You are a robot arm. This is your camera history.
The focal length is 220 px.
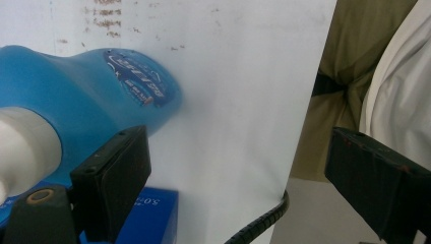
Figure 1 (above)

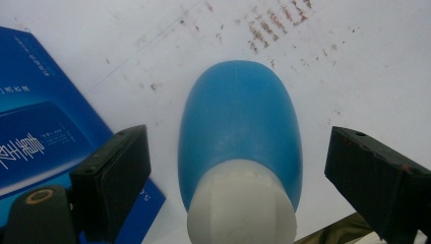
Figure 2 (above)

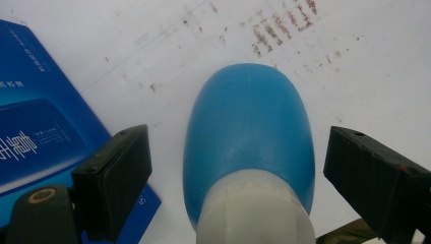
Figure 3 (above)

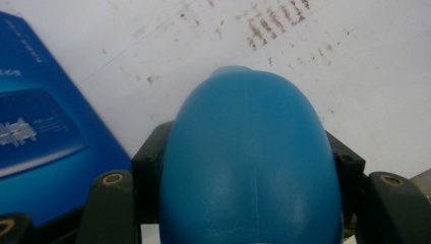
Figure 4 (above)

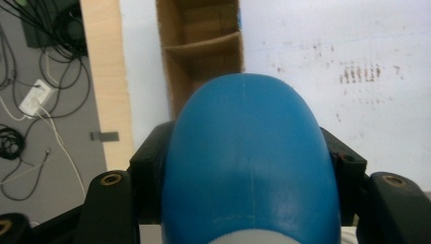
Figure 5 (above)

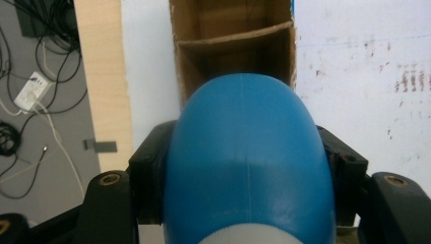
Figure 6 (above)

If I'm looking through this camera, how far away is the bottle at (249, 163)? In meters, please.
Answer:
0.065 m
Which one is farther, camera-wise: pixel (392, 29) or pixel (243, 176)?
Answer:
pixel (392, 29)
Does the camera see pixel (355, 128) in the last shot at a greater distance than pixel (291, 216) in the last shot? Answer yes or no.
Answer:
yes
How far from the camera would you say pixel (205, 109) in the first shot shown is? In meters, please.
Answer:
0.263 m
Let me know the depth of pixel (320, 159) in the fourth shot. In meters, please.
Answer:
0.070 m
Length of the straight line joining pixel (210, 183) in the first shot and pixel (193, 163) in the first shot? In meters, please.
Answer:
0.037 m
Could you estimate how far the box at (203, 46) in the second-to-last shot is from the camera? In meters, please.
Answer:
0.281 m
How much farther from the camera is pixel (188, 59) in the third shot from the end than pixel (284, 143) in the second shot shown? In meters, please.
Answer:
0.154 m
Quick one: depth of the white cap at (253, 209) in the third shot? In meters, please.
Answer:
0.055 m
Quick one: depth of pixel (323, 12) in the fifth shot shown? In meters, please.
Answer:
0.395 m
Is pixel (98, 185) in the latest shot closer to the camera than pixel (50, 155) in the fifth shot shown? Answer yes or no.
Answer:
yes
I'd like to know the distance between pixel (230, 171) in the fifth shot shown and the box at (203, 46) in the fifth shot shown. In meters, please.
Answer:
0.244 m
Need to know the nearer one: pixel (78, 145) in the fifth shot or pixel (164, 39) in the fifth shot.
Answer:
pixel (164, 39) in the fifth shot
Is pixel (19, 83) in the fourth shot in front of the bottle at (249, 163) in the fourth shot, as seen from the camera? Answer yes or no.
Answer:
no
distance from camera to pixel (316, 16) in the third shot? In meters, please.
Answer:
0.215 m
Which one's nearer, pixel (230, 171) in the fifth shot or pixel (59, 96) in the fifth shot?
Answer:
pixel (230, 171) in the fifth shot
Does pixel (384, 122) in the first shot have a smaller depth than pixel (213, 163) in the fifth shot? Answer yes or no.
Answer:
no
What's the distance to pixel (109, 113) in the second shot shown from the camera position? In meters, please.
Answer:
0.255 m
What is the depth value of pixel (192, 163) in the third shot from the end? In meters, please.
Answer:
0.069 m
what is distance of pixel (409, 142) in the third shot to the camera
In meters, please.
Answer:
0.236 m
